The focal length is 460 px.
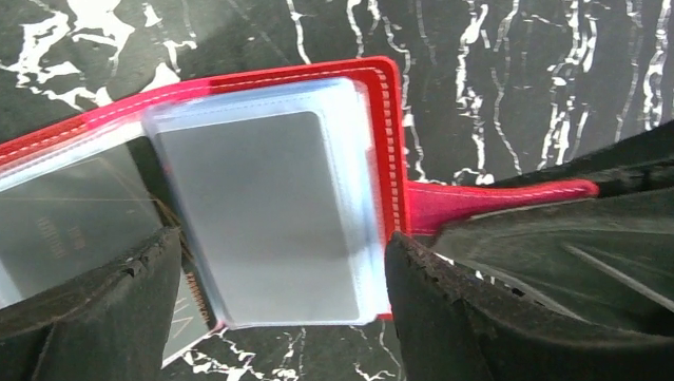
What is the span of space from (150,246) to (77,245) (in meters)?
0.037

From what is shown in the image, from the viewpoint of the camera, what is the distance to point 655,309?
148 mm

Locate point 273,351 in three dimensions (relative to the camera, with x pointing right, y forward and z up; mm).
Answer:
(-31, 222, -79)

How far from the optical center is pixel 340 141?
131mm

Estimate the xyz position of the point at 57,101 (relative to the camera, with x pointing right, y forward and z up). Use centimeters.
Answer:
(-8.3, 12.7, 2.6)

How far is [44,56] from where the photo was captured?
0.121m

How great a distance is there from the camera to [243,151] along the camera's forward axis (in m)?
0.134

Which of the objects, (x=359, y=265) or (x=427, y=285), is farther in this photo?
(x=359, y=265)

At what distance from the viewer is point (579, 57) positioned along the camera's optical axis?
12.23 inches

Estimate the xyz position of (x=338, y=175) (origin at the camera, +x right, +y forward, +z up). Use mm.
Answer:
(0, 136, 4)

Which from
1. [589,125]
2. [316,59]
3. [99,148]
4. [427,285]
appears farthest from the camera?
[589,125]

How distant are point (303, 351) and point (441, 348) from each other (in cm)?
15.4

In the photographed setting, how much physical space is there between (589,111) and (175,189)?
31.3 centimetres

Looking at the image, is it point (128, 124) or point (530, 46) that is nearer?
point (128, 124)

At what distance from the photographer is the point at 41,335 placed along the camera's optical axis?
0.061 metres

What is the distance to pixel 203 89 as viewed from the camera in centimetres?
14.4

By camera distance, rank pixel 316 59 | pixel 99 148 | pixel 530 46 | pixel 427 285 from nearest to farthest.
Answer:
pixel 427 285
pixel 99 148
pixel 316 59
pixel 530 46

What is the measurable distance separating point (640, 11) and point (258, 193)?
0.340m

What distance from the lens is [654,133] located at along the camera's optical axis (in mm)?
138

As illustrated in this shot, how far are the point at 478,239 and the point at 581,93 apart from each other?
23.7cm

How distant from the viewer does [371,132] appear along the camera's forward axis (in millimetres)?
138

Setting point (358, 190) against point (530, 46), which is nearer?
point (358, 190)

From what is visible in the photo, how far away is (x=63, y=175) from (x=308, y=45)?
0.100 meters
